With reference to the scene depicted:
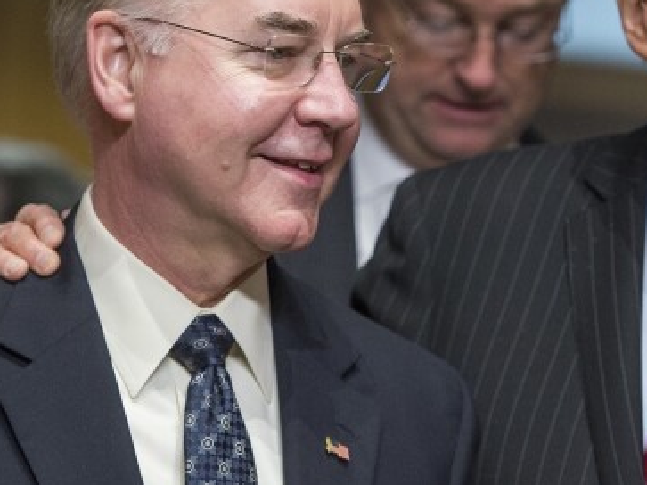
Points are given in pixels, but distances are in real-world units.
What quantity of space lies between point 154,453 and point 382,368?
34 cm

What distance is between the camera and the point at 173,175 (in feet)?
7.03

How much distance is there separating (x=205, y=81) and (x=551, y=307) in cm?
70

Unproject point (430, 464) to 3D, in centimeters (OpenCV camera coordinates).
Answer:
(12, 25, 231)

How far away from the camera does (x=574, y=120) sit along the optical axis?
5684 millimetres

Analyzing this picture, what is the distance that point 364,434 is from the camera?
88.8 inches

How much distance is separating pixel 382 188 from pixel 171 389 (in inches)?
50.9

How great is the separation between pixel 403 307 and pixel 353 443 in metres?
0.52

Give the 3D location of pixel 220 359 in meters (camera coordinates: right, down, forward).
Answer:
(-0.11, 0.12, 2.19)

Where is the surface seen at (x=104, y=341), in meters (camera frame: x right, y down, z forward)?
(-0.23, 0.10, 2.16)

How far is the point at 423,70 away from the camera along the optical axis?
3320mm

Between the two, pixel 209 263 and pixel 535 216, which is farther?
pixel 535 216

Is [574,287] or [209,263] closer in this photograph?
[209,263]

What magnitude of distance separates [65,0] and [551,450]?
81 centimetres

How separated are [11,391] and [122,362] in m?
0.14

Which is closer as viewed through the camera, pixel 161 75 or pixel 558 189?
pixel 161 75

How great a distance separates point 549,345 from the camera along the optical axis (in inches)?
103

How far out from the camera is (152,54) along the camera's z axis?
215 cm

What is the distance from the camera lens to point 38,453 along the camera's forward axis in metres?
2.05

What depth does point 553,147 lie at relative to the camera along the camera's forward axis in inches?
112

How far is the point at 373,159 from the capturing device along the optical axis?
137 inches
